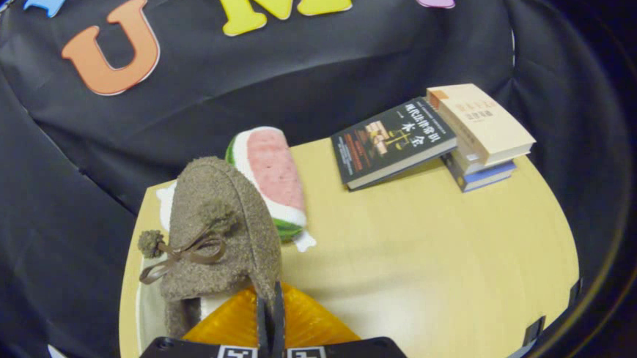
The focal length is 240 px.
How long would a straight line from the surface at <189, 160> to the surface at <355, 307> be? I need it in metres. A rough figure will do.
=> around 0.69m
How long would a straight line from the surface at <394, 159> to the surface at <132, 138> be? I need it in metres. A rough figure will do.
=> around 0.76m
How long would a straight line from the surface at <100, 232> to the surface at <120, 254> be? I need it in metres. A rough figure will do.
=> around 0.14m
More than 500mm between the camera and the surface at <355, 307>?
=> no
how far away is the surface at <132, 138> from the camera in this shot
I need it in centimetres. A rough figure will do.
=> around 57cm
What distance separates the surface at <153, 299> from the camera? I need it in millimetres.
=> around 245mm
